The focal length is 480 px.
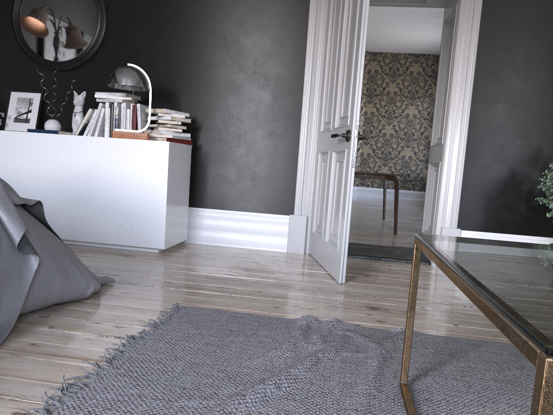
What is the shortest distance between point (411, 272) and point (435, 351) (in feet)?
2.05

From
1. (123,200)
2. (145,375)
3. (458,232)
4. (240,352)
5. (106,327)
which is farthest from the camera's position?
(458,232)

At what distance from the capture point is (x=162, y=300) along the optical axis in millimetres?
2572

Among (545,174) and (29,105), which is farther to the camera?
(29,105)

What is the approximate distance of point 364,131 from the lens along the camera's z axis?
42.4ft

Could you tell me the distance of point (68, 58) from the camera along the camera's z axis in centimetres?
437

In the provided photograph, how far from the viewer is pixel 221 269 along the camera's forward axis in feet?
11.2

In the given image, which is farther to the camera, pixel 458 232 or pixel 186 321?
pixel 458 232

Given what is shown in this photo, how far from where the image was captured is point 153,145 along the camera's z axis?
3.69 meters

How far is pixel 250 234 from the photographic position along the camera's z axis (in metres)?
4.30

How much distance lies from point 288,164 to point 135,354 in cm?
266

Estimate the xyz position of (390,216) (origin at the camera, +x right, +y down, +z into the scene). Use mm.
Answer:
(1990, -2, 8384)

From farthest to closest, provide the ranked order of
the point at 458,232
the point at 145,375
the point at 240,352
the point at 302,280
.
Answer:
the point at 458,232, the point at 302,280, the point at 240,352, the point at 145,375

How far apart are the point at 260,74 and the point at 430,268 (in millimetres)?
2204

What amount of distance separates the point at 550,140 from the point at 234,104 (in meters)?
2.65

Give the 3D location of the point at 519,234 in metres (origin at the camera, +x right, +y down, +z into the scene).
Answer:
(2.04, 0.15, 4.01)

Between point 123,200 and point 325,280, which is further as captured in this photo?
point 123,200

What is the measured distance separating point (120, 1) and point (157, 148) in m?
1.60

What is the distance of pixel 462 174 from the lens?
13.1 ft

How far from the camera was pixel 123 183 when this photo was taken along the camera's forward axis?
376 cm

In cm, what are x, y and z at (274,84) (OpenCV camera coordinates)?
(-2, -115, 417)

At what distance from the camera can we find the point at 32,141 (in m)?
3.83

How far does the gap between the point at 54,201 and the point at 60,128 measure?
0.73m
